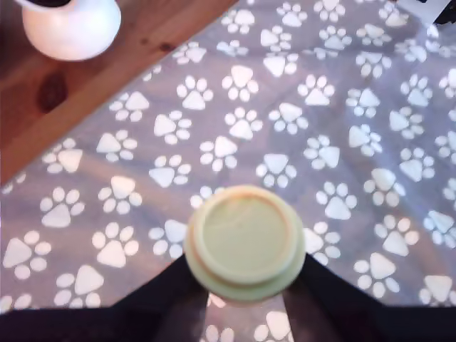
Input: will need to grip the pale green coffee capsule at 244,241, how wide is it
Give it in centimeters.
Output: 3.2 centimeters
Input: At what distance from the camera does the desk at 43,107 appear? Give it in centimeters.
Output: That's 27.6 centimeters.
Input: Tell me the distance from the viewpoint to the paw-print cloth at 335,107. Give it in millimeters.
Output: About 298 millimeters from the camera.
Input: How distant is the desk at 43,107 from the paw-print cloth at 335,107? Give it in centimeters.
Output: Estimated: 25.6 centimeters.
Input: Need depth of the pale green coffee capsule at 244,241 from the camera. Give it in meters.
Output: The depth is 0.084 meters.
